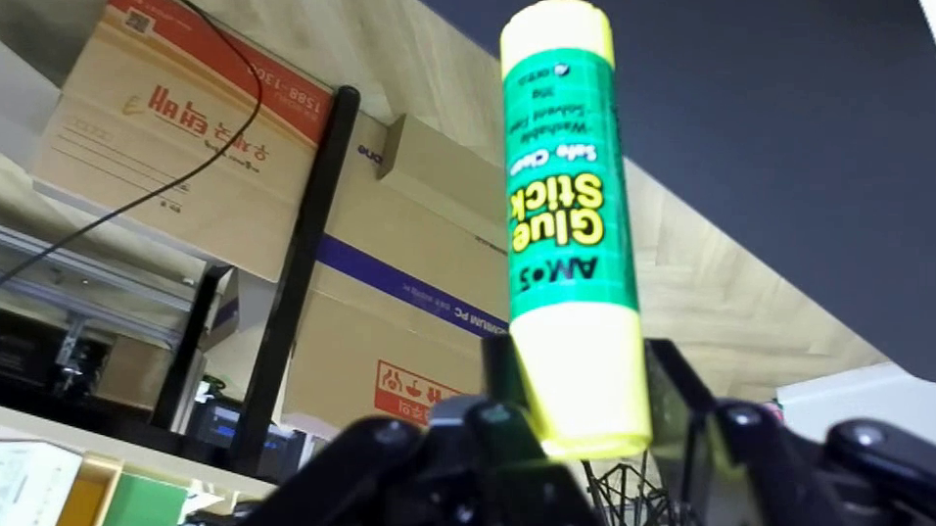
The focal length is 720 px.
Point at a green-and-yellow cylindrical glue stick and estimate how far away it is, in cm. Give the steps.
Location: (573, 275)
Edges: (510, 235), (629, 223)
Apparent size = √((629 − 510)² + (235 − 223)²) = 120 px
True size ≈ 2.7 cm
Distance from the camera = focal length × true size ÷ apparent size = 720 × 2.7 ÷ 120 = 16.2 cm
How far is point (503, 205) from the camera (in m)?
1.568
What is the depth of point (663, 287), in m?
1.939
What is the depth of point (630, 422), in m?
0.146
